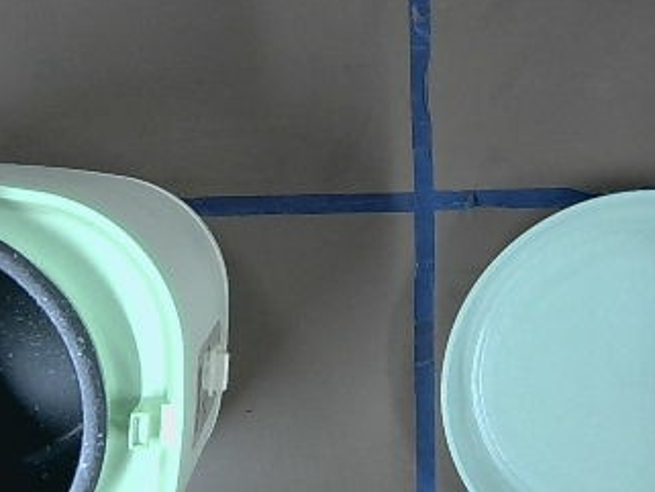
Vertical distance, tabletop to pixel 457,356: 2 cm
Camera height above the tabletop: 49 cm
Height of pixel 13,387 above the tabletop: 6 cm
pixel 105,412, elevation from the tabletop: 18 cm
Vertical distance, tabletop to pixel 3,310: 6 cm
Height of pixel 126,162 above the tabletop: 0 cm
